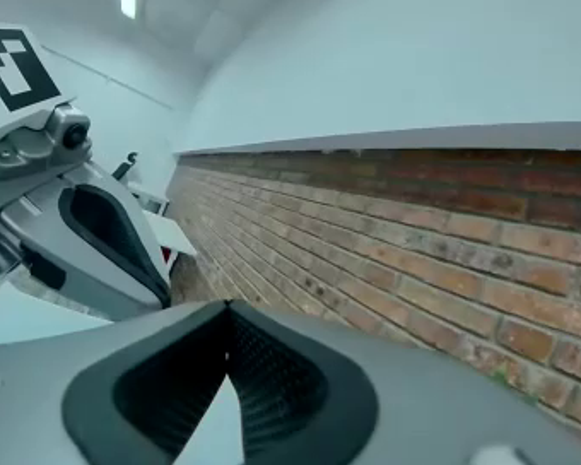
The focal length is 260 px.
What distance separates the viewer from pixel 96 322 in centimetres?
49.2

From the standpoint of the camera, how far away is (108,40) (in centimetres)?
273.2

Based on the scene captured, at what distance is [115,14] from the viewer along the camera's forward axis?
2.616 meters

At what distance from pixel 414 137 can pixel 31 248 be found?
2.398ft

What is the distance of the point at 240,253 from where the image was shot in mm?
1348

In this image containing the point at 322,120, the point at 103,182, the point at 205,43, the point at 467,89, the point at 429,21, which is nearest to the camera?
the point at 103,182

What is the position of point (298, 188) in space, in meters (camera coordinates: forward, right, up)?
(1.100, 0.035, 0.183)

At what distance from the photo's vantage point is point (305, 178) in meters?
1.078

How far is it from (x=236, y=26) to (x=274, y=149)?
2657 mm

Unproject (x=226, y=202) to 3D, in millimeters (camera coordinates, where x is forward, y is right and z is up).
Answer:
(1685, -426, 194)

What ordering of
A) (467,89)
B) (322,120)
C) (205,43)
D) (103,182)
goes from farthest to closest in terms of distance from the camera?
(205,43), (322,120), (467,89), (103,182)

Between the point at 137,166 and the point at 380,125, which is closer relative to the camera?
the point at 380,125

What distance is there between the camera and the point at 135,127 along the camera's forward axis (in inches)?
131.78

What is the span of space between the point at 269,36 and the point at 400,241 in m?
1.910

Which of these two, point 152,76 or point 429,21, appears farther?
point 152,76

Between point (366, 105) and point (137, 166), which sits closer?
point (366, 105)

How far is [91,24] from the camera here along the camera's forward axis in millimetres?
2482

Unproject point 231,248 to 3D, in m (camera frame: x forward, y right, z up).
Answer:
(1.431, -0.325, -0.096)

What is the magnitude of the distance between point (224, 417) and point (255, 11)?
3418mm

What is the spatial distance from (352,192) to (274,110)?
0.683 m

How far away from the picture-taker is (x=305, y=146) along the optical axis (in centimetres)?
101.7

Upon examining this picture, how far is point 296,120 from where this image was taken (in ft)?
3.364

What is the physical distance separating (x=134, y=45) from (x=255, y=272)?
14.162ft
